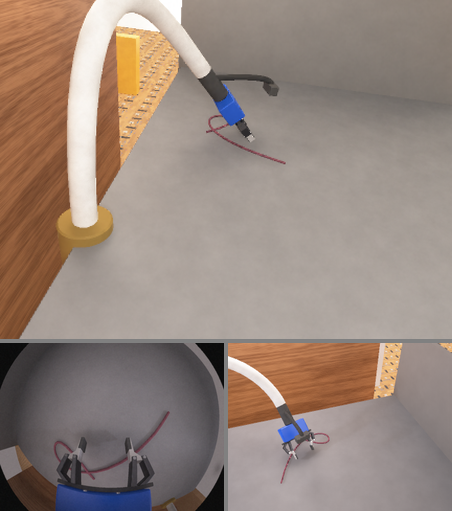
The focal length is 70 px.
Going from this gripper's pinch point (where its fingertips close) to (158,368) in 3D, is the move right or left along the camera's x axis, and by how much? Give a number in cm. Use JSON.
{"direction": "right", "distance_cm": 13.1}

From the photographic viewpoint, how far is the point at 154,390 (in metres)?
0.126

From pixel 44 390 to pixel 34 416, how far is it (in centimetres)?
9.1

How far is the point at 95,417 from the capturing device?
135 millimetres

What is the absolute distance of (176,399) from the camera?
0.124 m

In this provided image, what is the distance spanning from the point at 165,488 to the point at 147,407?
0.285 meters

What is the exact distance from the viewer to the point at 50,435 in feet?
0.468

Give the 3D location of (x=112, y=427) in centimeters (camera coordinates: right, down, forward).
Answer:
(0.1, 0.0, 13.5)

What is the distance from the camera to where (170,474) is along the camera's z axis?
0.458 feet

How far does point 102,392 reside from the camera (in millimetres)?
131

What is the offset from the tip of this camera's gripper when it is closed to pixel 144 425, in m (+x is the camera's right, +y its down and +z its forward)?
(0.074, -0.026, 0.012)

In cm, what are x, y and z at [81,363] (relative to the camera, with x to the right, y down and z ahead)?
(-7.7, -16.1, 12.7)

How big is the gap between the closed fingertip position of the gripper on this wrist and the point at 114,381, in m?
0.117

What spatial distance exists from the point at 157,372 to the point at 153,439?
16.5cm

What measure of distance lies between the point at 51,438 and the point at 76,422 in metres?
0.093

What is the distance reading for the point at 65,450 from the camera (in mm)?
143

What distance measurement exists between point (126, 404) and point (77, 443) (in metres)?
0.127

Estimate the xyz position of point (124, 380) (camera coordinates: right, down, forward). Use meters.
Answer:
(0.026, -0.095, 0.128)

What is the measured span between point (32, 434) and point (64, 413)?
17.9 centimetres

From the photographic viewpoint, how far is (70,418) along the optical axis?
0.450 ft

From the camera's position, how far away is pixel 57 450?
5.71 inches

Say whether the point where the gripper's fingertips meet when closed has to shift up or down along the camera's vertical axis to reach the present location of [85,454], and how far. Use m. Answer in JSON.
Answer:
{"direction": "down", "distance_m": 0.036}
